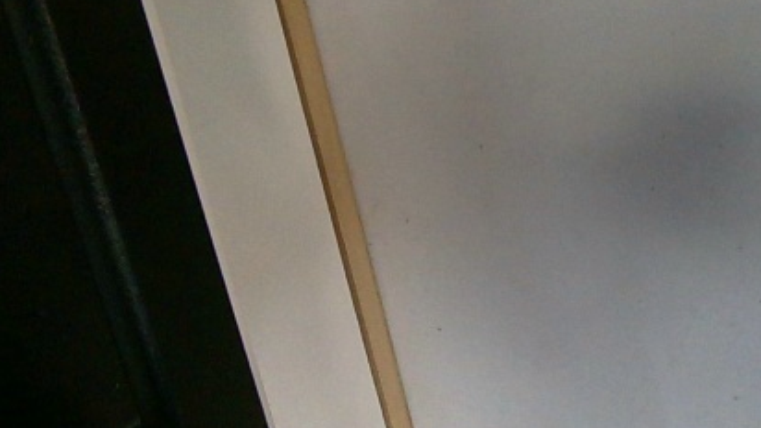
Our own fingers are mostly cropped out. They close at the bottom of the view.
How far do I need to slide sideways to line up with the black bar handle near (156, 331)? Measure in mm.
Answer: Left: 41mm
